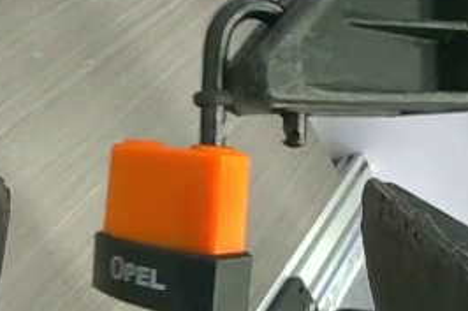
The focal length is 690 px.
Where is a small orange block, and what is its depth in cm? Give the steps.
Location: (176, 197)
Opposite edges: (109, 192), (247, 203)
Size in the image = sqrt((247 - 109)^2 + (203 - 192)^2) = 138 px
True size: about 3.6 cm
Depth = focal length * true size / size in the image = 690 * 3.6 / 138 = 18.0 cm
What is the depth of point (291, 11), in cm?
18.1
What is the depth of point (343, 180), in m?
0.831
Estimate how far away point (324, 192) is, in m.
0.796
